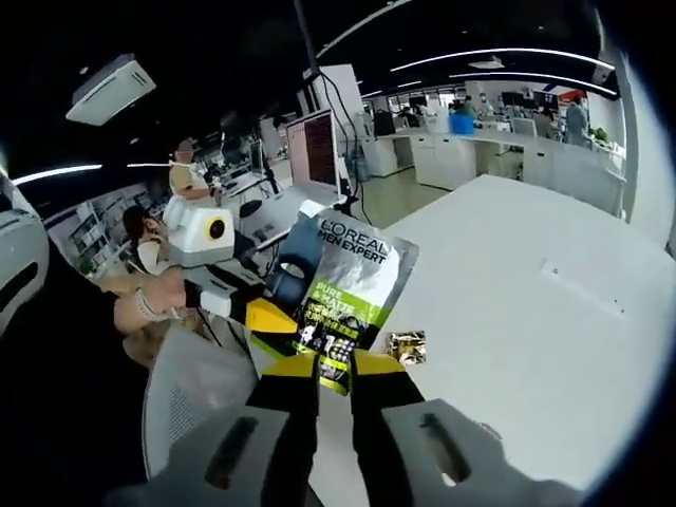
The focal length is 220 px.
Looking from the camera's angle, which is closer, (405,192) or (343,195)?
(343,195)

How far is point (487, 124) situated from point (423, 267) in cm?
427.7

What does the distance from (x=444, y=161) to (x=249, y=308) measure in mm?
2828

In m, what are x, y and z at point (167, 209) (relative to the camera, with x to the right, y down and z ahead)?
(-0.185, -0.047, 0.190)

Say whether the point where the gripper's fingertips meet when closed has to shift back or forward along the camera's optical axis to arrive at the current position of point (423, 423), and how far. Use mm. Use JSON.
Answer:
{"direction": "back", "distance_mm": 84}

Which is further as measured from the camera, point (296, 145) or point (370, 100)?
point (370, 100)

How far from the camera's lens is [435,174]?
257.3 cm

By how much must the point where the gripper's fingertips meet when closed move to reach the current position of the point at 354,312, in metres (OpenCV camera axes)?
(0.005, -0.004, 0.061)

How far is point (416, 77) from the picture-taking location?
3805 mm

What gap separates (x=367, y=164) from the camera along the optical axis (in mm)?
3608

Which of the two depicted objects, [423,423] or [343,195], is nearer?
[423,423]

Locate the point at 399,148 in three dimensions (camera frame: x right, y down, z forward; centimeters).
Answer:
(106.2, -174.1, 332.5)

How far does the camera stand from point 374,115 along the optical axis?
3003 millimetres

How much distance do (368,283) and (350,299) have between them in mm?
21

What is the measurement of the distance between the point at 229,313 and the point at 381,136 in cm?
353.4

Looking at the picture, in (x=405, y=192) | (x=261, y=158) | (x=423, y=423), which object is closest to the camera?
(x=423, y=423)

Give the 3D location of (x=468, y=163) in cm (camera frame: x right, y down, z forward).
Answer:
(157.3, -106.4, 215.5)

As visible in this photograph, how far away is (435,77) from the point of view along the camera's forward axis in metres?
3.582

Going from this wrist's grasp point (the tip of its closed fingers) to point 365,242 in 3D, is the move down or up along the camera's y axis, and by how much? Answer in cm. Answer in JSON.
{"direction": "up", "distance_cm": 6.4}

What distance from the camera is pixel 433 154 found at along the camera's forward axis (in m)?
2.429

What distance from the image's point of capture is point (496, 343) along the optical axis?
25.9 cm

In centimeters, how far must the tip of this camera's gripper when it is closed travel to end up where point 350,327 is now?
6.1

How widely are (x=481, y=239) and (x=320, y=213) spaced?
47.6 cm

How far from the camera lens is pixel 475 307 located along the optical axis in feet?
1.090

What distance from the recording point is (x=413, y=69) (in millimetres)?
3647

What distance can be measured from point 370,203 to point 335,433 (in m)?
2.694

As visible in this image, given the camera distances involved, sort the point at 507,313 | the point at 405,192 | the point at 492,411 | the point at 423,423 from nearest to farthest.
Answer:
the point at 423,423 < the point at 492,411 < the point at 507,313 < the point at 405,192
